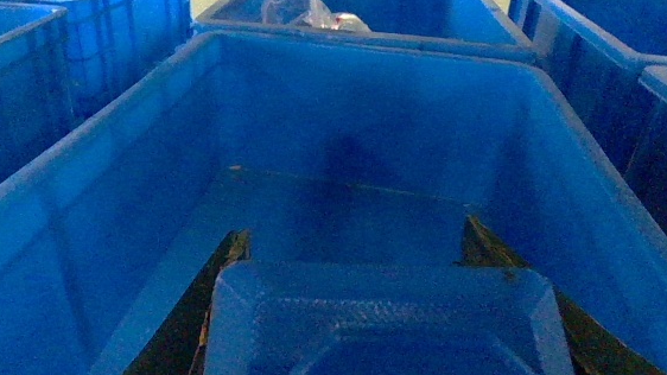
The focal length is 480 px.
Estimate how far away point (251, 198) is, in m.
0.491
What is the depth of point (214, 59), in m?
0.464
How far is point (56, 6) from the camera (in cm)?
52.9
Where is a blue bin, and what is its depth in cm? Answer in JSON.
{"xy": [309, 338], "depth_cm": 5.9}
